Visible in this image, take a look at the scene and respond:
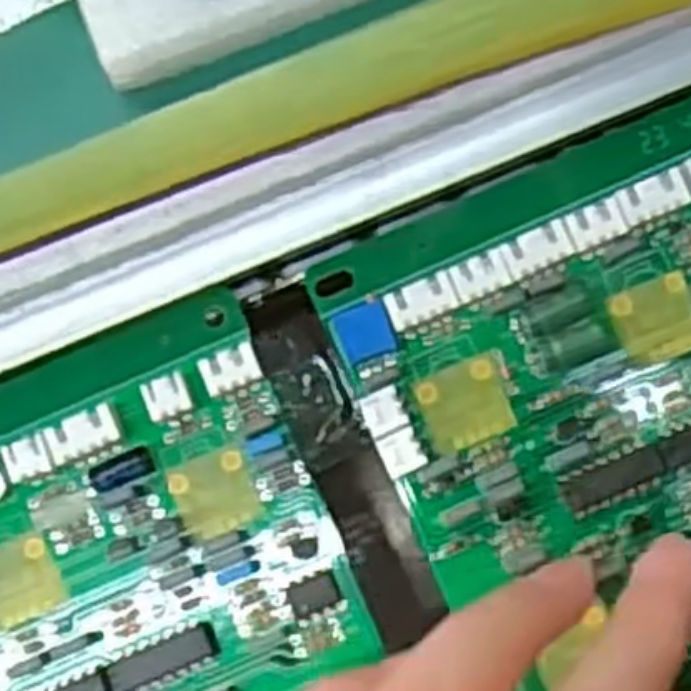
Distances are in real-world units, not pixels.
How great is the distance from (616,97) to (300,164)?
0.197 ft

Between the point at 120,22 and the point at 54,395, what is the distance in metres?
0.068

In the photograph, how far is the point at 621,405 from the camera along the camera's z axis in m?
0.210

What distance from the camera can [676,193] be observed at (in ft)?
0.690

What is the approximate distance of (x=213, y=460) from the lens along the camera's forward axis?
21.5cm

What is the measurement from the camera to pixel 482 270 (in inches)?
8.31

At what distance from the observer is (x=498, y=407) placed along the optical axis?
21.3 centimetres

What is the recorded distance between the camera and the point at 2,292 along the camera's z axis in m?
0.214

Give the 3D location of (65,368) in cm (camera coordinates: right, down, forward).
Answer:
(-5.2, 0.4, 21.9)

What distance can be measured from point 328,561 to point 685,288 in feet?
0.274

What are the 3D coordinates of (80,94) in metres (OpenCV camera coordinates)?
(-0.048, -0.046, 0.217)

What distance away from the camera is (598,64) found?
212 millimetres

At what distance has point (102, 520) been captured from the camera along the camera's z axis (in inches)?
8.48

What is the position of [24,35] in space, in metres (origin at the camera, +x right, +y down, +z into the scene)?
(-0.059, -0.057, 0.221)

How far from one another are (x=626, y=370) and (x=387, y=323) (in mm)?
45

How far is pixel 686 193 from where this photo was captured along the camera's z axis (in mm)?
210

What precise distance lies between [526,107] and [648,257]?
36 millimetres

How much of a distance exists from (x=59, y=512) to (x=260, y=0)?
0.326 feet
